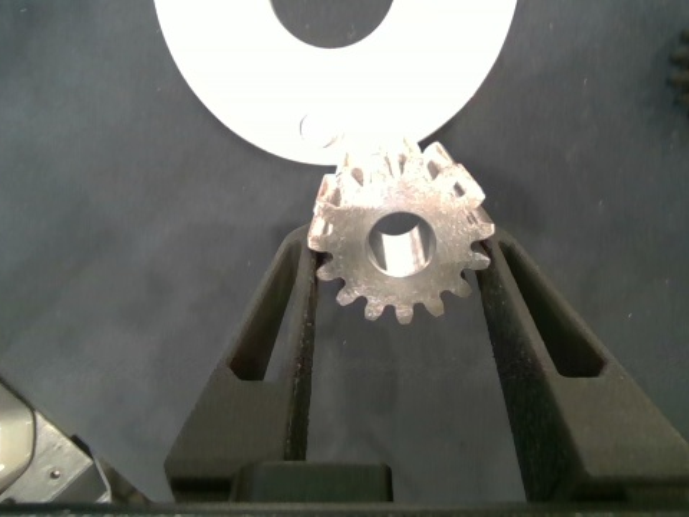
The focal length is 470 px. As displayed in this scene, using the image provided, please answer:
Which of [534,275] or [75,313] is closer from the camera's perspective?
[534,275]

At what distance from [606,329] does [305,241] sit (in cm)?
16.4

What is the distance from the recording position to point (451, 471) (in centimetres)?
24.2

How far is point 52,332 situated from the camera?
9.65 inches

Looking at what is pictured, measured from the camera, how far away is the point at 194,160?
20.7 cm

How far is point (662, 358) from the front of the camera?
0.682 feet

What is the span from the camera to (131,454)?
0.868 ft

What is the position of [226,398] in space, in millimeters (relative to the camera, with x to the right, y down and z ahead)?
(-19, 22, 73)

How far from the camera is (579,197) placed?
0.191 metres

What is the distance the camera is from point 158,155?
0.683ft

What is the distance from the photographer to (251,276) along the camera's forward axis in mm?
222

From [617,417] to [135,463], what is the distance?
271 mm

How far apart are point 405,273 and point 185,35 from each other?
14.0 centimetres

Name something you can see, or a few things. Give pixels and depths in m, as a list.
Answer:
- disc (224, 72): 0.186 m

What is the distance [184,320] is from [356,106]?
5.27 inches

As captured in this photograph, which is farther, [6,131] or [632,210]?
[6,131]

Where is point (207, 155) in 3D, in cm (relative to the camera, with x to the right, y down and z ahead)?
(-6.0, -4.5, 20.5)

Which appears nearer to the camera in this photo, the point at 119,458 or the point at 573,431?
the point at 573,431
